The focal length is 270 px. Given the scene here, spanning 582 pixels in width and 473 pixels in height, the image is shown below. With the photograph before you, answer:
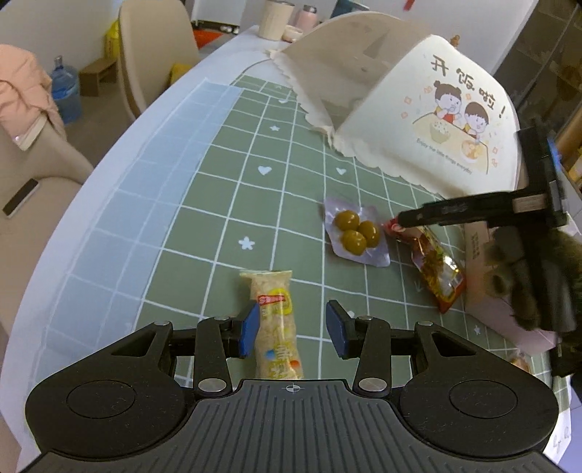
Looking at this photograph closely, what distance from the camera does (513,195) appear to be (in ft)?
0.54

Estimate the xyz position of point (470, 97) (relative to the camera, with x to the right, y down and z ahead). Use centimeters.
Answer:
(30.7, -24.5, 34.3)

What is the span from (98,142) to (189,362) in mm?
1555

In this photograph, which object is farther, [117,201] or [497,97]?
[497,97]

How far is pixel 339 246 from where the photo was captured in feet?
0.88

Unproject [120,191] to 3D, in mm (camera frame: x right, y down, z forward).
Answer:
(-170, -48, 229)

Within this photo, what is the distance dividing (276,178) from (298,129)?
121mm

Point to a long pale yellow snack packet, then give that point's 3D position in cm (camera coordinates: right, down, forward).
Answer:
(275, 321), at (-1.2, 5.7, 18.5)

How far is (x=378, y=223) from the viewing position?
31.2 cm

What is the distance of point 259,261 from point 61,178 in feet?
2.27

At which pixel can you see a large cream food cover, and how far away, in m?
(418, 108), 0.359 m

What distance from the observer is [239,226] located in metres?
0.25

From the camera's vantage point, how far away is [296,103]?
426 millimetres

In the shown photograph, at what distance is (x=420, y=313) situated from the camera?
0.845ft

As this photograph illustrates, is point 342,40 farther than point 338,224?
Yes

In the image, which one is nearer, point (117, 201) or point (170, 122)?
point (117, 201)

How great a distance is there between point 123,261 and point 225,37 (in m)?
3.87

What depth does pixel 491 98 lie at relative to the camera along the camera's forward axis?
1.123 ft

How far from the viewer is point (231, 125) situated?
0.34m
